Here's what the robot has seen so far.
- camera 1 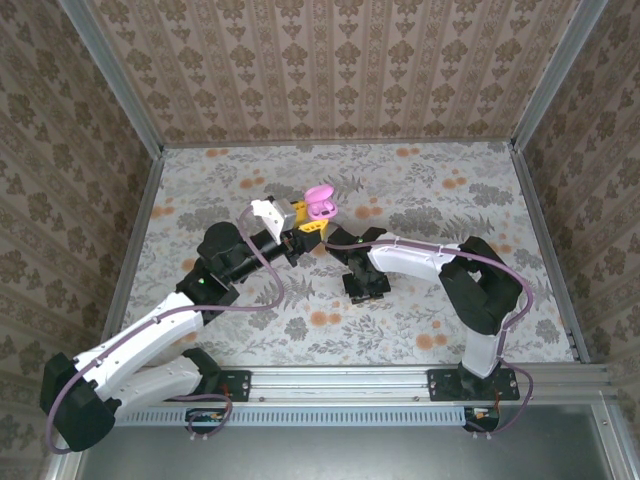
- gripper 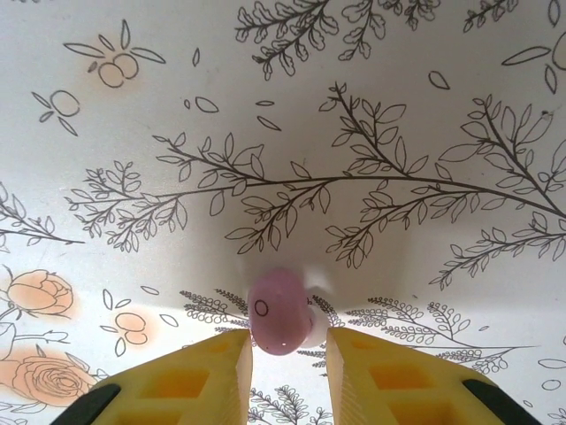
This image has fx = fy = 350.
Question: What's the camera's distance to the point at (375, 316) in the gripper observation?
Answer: 10.4 cm

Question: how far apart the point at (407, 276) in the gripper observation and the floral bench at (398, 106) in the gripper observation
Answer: 4.8 cm

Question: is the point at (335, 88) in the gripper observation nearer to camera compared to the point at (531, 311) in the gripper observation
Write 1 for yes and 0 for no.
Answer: 1

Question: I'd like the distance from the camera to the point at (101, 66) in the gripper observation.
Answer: 7.1 cm

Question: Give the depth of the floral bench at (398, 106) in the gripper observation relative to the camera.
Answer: 7.6 cm

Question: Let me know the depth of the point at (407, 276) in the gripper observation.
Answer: 9.7 cm

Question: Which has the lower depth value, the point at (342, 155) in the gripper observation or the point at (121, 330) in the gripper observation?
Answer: the point at (342, 155) in the gripper observation

